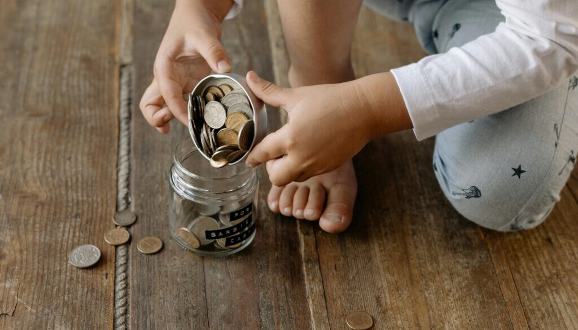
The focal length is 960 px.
Q: Find the depth of the glass jar at (211, 203). No need to be exact. Tell me briefly.
A: The camera is 72 cm from the glass jar at (211, 203).
Q: Work out whether the spot at (174, 89) or the spot at (109, 96) is the more distant one. Tell me briefly.
A: The spot at (109, 96) is the farther one.
Q: What's the depth to the spot at (196, 120)? No need to be exact. Tell me briefly.
A: Close to 68 cm.
Q: What's the depth to the spot at (65, 103)? No need to be exact. Tell me briefly.
A: 86 cm or so.
Q: how far away is the glass jar at (211, 203) from the spot at (196, 120)
No need to be exact. Tell me briefly.
A: approx 7 cm
Q: Give an estimate of the distance between the spot at (174, 89) and the spot at (65, 103). No need to be exact. Tell me briefly.
A: Just about 18 cm.
